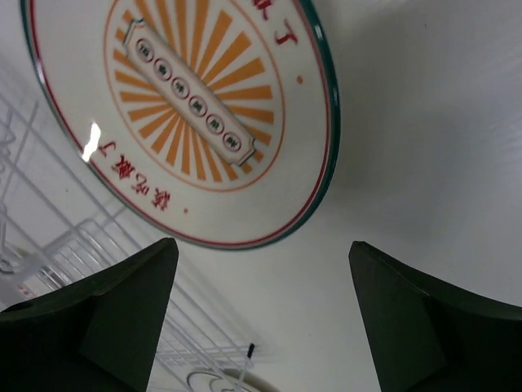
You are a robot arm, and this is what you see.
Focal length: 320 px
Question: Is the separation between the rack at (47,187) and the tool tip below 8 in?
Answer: No

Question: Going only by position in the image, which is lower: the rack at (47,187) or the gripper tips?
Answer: The gripper tips.

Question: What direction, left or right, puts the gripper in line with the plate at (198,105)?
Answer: Left.

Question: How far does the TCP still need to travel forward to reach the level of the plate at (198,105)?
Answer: Approx. 86 mm.

